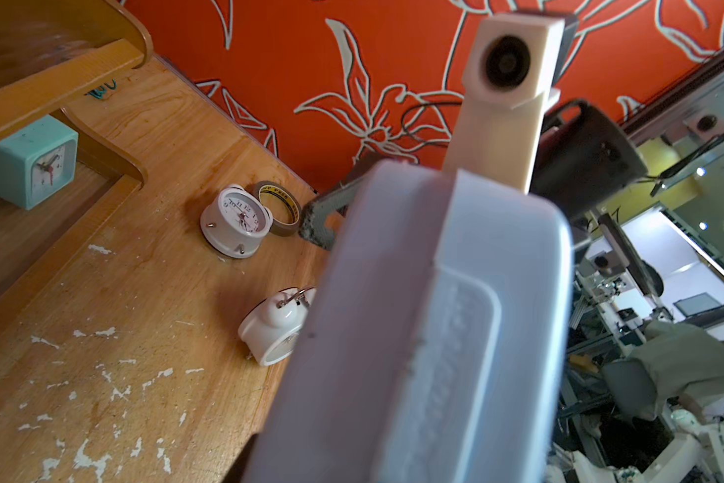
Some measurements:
Edge to edge, how wide is the white round clock at column 236, row 220?
=> 0.08 m
